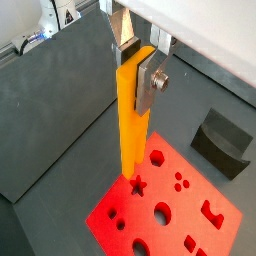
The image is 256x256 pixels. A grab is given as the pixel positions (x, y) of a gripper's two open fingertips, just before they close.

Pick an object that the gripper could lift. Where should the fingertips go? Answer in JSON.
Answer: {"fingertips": [[218, 171], [223, 148]]}

